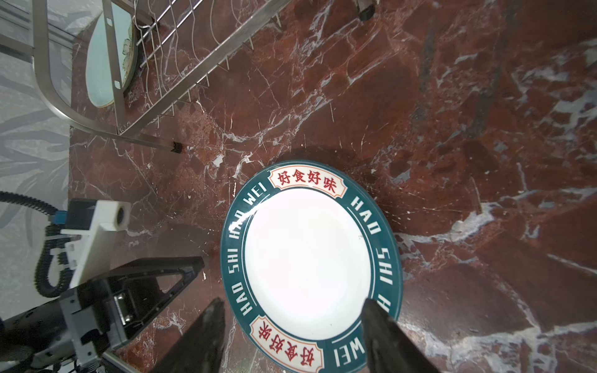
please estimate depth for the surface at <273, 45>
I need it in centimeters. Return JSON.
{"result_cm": 26.5}

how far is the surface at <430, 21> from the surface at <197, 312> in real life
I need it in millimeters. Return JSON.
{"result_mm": 427}

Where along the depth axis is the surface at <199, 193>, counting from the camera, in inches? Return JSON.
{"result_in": 12.6}

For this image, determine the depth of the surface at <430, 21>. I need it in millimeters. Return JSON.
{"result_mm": 187}

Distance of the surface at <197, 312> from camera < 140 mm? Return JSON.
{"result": false}

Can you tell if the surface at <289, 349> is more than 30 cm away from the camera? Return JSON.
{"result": false}

